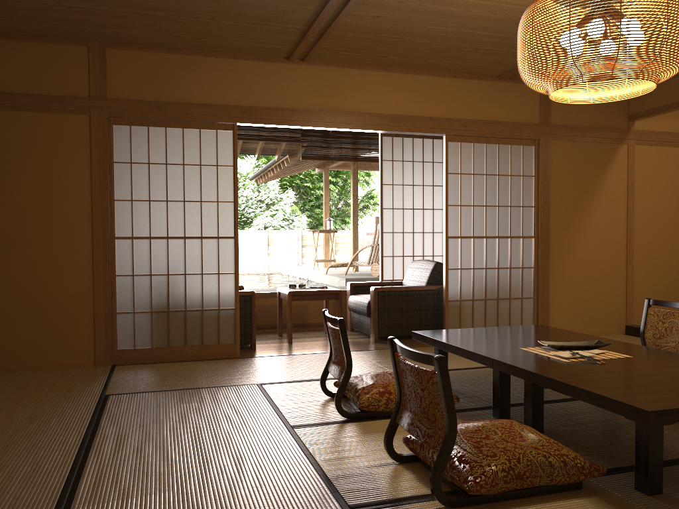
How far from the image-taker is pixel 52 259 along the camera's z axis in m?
4.45

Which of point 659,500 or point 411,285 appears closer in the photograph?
point 659,500

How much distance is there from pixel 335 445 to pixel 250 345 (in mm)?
2749

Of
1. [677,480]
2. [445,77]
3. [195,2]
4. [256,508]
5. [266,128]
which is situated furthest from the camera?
[266,128]

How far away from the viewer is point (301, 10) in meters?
3.93

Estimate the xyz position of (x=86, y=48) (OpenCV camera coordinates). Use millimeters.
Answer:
(-1925, -1661, 4473)

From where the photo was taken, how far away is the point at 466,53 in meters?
4.82

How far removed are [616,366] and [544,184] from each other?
325 cm

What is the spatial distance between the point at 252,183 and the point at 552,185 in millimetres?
12332

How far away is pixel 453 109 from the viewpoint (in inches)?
212

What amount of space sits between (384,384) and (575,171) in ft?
12.0

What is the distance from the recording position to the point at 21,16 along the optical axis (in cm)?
400

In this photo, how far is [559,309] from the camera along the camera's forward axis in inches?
228

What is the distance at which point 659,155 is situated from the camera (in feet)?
20.0

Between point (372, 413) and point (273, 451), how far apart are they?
70cm

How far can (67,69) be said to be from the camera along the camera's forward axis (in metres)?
4.44

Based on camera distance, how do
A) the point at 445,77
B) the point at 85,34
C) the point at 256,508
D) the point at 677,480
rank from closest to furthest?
the point at 256,508 < the point at 677,480 < the point at 85,34 < the point at 445,77

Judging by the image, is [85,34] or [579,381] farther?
[85,34]

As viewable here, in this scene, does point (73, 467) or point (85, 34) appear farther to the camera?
point (85, 34)

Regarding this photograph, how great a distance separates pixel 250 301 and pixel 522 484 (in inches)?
137

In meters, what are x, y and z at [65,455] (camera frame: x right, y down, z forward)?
(-1.23, 0.85, 2.63)

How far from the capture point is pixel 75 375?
4.26 m

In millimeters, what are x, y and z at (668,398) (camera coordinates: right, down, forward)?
(1224, 492, 2186)
